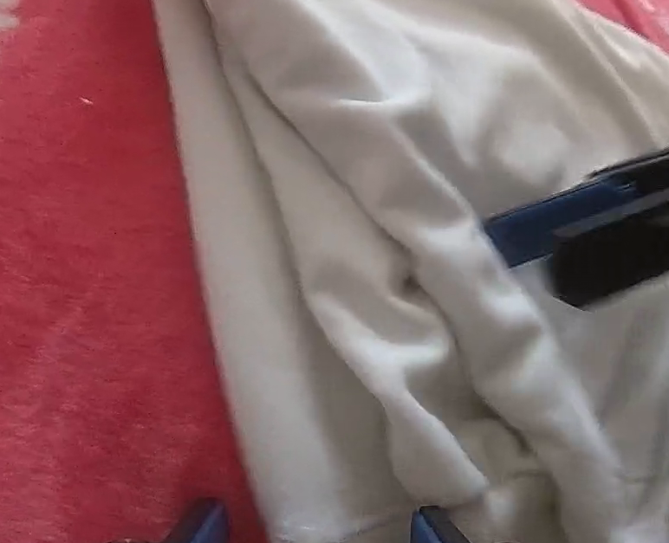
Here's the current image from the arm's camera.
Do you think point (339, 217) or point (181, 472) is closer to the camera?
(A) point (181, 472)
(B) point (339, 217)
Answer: A
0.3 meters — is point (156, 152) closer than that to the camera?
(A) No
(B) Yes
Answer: B
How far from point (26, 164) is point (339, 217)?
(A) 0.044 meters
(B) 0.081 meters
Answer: B
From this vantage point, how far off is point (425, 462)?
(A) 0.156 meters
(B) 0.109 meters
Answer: A
